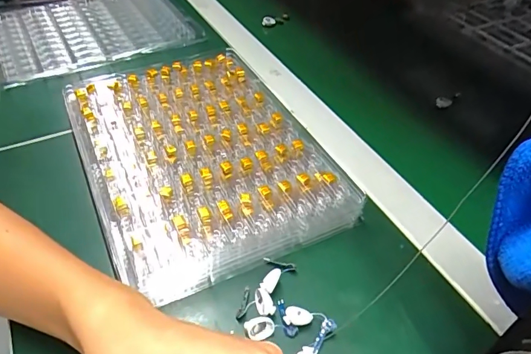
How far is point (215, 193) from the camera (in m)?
0.38
